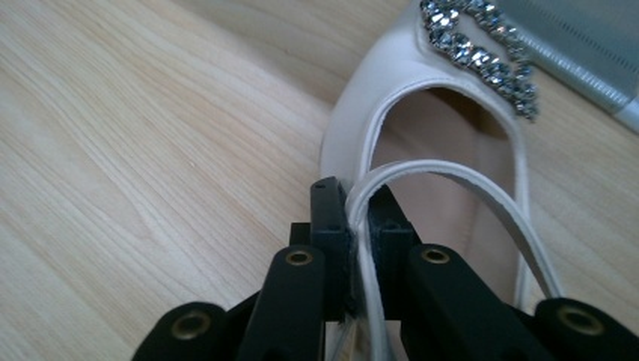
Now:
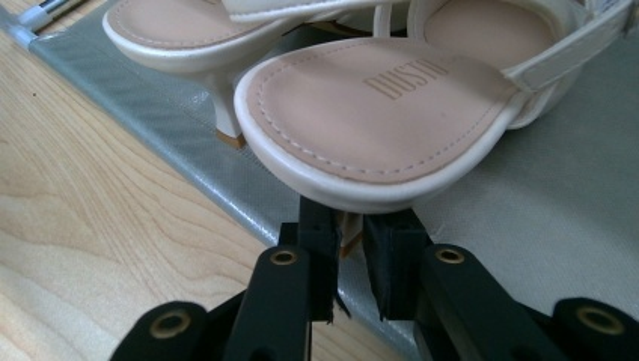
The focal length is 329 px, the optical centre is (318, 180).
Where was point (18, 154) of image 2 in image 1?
out of view
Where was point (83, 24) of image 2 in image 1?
out of view
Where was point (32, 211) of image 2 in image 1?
out of view
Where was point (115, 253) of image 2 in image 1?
out of view
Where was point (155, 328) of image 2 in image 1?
on the gripper
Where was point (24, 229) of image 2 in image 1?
out of view
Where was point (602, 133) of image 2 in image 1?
out of view
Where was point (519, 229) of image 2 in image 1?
out of view
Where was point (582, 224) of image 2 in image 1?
out of view
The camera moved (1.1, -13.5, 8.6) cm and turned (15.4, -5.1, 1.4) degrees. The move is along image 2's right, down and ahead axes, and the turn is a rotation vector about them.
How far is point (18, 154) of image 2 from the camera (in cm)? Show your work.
In image 1: out of view, so can't triangulate
Depth ≈ 17.6 cm
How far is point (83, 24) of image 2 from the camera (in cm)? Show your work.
In image 1: out of view, so can't triangulate
Depth ≈ 21.5 cm
